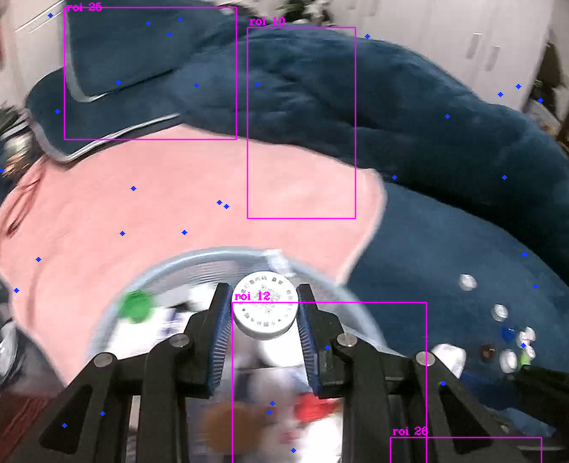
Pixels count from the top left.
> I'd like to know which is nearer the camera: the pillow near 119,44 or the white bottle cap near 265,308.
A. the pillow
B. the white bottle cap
B. the white bottle cap
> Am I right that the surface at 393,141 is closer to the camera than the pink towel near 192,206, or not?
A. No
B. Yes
A. No
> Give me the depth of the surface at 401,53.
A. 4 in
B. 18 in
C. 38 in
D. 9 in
B. 18 in
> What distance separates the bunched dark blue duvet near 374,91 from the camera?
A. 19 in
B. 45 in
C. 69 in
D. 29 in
A. 19 in
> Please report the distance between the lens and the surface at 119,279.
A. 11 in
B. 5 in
A. 11 in
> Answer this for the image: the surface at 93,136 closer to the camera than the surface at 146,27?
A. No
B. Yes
B. Yes
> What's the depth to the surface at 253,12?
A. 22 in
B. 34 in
B. 34 in
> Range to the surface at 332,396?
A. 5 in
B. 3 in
B. 3 in
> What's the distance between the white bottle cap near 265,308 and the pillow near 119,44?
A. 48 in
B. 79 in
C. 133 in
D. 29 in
D. 29 in
